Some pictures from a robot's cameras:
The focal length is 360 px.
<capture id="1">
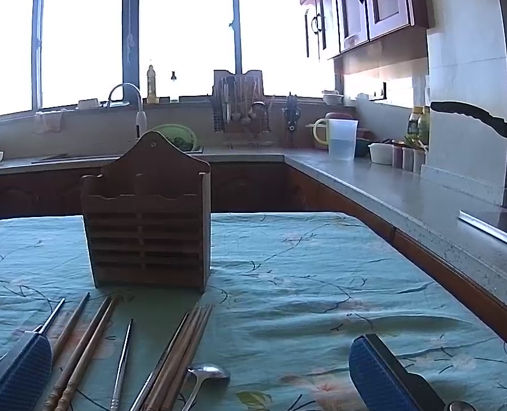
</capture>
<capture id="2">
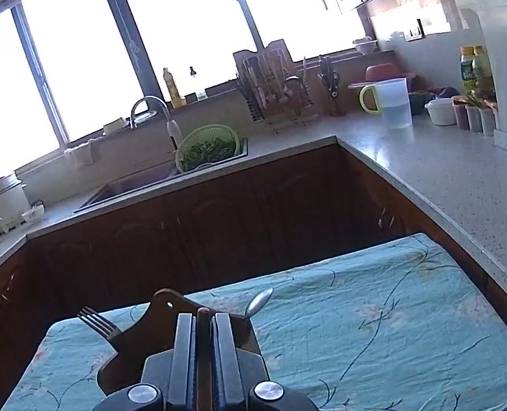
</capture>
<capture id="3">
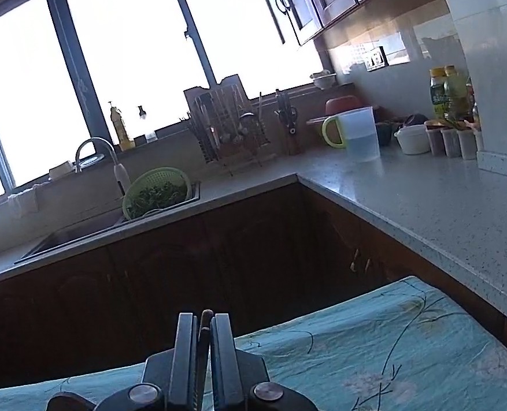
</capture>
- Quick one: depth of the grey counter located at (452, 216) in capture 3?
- ~53.3 cm
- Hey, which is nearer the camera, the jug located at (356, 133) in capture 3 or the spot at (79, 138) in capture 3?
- The jug located at (356, 133) in capture 3
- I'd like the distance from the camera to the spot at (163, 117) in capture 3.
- ~179.8 cm
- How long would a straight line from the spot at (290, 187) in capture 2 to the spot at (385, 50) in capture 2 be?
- ~109.2 cm
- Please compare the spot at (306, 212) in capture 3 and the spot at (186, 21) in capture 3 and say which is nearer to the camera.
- The spot at (306, 212) in capture 3
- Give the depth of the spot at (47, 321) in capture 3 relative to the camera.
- ~118.8 cm
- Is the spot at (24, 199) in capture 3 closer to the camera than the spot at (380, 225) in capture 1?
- No
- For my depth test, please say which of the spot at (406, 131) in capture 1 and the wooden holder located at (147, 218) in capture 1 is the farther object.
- The spot at (406, 131) in capture 1
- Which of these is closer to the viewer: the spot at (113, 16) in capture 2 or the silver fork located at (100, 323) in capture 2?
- The silver fork located at (100, 323) in capture 2
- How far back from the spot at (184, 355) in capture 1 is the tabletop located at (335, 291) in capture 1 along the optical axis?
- ~12.9 cm
